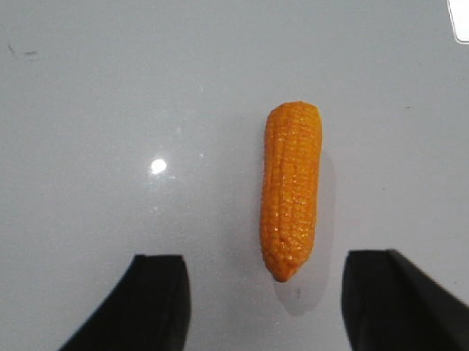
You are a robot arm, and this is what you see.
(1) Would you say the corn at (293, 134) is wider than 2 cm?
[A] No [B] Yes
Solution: [B]
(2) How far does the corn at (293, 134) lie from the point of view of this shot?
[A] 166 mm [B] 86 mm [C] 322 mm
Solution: [C]
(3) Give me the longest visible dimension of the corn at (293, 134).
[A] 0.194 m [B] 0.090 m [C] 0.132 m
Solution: [C]
